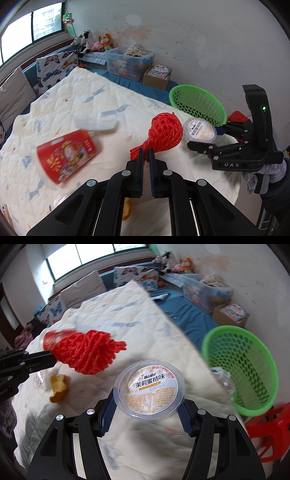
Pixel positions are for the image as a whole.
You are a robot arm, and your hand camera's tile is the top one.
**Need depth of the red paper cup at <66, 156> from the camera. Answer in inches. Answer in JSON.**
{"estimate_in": 5.3}

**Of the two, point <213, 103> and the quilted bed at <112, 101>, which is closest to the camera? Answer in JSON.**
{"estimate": "quilted bed at <112, 101>"}

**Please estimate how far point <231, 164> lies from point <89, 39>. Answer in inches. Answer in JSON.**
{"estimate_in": 65.6}

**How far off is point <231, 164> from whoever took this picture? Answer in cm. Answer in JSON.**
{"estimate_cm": 10.3}

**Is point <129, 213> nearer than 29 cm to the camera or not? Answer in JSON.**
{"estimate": true}

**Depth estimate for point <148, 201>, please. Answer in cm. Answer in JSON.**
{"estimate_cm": 15.8}

